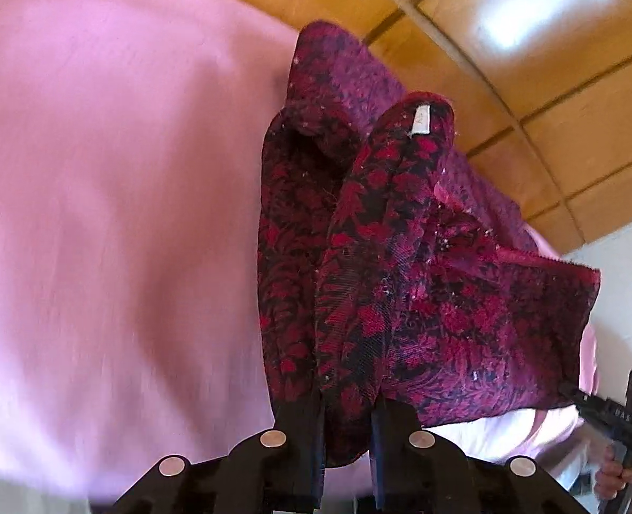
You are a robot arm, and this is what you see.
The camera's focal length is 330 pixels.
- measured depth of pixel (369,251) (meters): 0.098
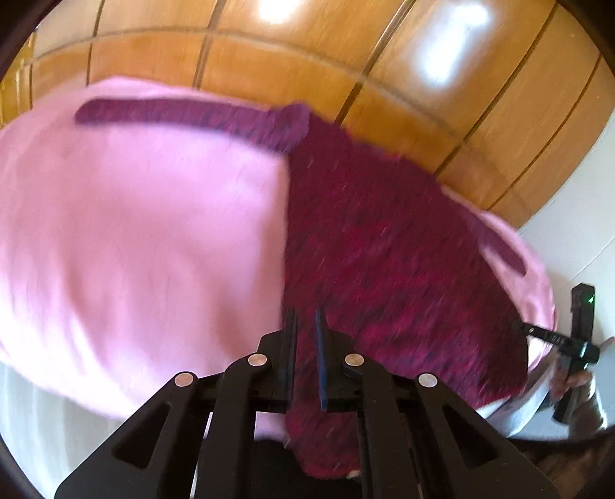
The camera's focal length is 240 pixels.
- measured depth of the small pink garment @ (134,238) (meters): 0.165
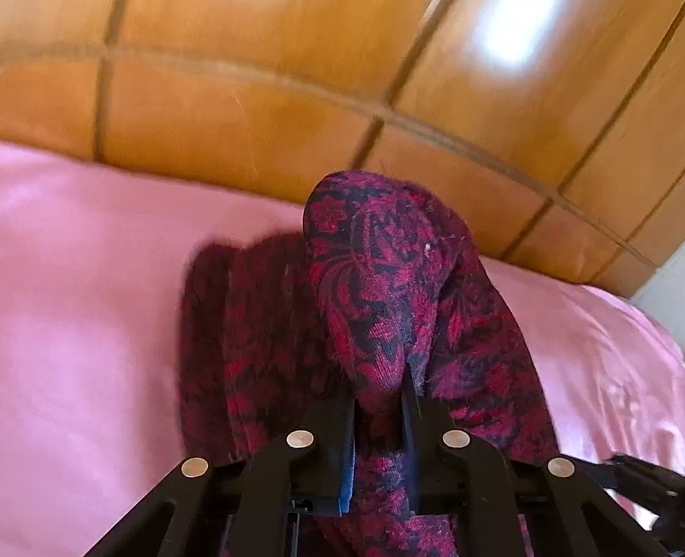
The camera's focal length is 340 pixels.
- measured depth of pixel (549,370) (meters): 0.394
